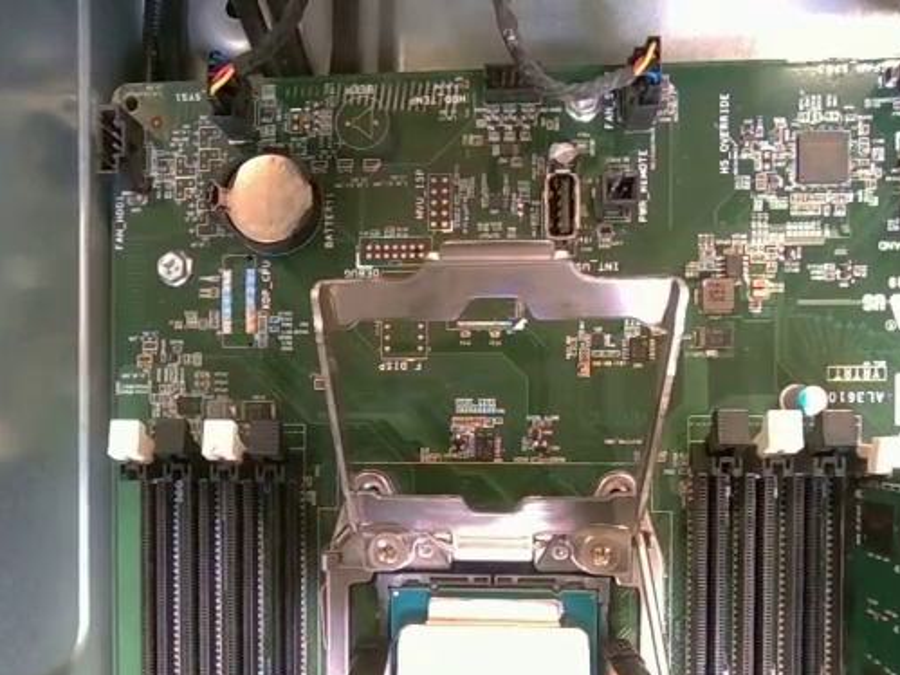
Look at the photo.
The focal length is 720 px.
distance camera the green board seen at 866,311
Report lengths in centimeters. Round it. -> About 15 cm from the camera.
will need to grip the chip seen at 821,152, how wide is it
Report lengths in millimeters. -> 11 mm
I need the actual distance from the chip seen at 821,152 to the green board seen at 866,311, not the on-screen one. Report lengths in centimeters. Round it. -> My estimate is 4 cm.
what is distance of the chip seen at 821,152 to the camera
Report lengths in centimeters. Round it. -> Somewhere near 15 cm.
